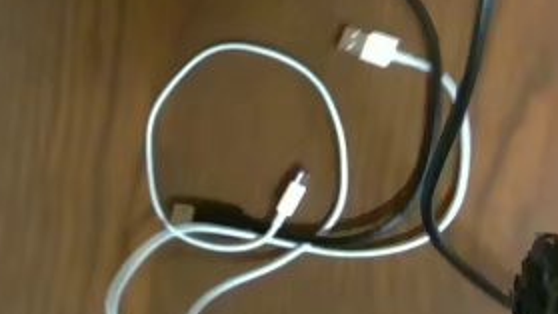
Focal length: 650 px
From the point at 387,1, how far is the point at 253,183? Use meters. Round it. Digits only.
0.12
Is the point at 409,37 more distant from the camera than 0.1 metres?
Yes
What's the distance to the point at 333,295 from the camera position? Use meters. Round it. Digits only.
0.35
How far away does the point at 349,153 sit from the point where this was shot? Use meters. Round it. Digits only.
0.34
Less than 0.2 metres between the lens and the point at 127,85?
No
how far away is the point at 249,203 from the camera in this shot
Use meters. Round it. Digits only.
0.36
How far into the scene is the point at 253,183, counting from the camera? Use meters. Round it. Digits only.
0.36
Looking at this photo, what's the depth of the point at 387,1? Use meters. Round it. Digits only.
0.33
